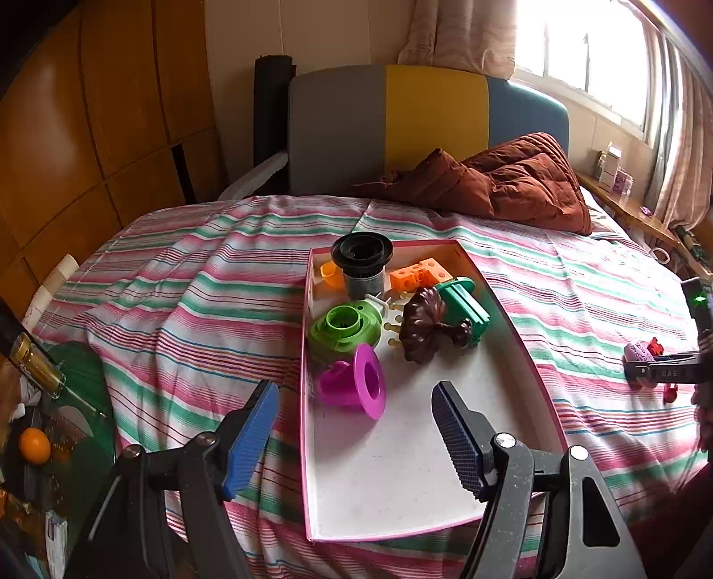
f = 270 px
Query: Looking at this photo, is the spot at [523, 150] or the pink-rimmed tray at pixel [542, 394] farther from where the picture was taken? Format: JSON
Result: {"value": "spot at [523, 150]"}
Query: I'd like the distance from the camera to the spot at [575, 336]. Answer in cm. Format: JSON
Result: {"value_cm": 25.1}
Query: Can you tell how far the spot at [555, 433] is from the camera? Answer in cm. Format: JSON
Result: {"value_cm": 15.1}
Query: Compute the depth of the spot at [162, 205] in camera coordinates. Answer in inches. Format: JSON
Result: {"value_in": 33.6}
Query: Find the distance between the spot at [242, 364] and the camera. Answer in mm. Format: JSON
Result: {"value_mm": 247}
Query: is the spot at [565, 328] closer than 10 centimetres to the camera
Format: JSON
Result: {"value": false}
